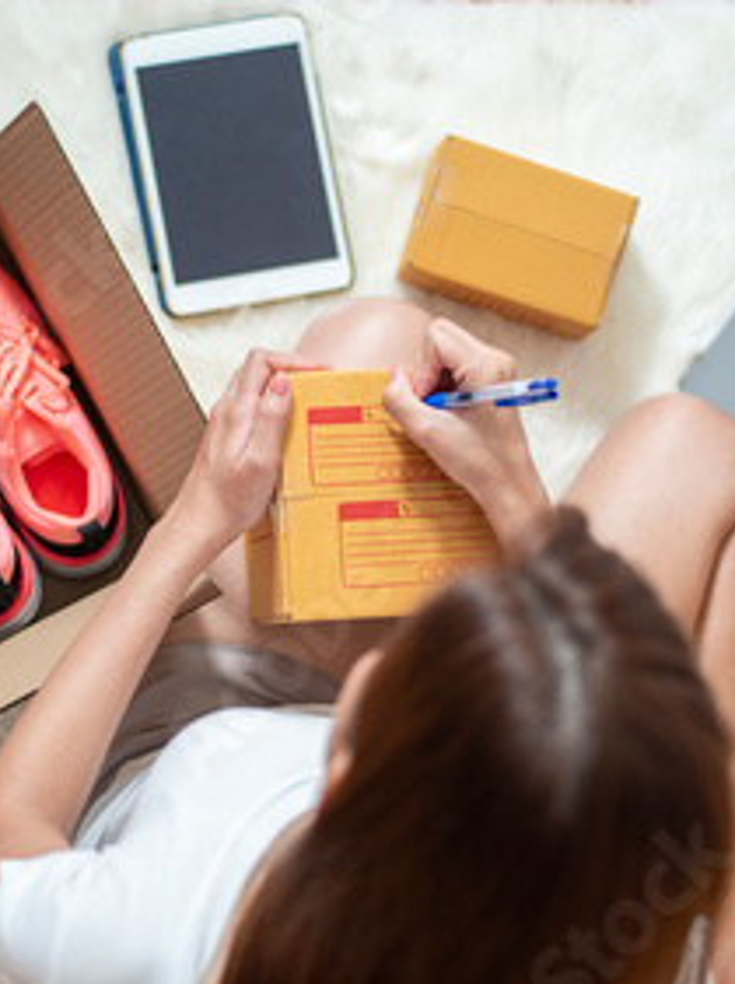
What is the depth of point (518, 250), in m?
0.903
